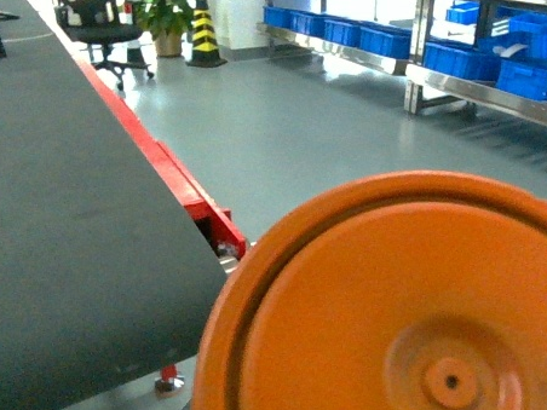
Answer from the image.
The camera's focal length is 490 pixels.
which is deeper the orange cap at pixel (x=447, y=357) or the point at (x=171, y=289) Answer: point at (x=171, y=289)
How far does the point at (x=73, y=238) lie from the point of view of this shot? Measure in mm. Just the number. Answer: 545
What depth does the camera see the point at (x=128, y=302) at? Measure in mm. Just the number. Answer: 460
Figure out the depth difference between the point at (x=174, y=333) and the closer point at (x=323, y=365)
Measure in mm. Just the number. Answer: 391
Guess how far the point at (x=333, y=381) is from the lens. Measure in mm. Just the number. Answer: 70
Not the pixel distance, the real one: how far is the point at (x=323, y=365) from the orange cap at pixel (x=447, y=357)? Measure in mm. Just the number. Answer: 19
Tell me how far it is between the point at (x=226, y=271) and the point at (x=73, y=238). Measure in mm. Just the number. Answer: 174
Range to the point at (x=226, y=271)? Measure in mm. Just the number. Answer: 508
